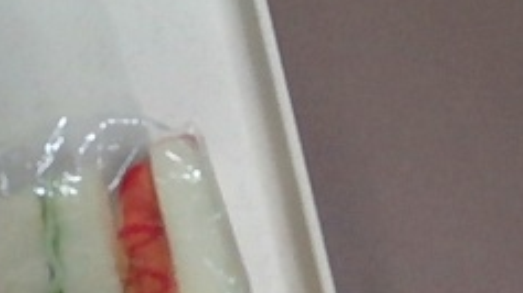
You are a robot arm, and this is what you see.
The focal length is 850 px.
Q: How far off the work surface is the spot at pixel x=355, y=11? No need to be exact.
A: 0.00 m
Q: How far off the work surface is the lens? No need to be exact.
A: 0.22 m
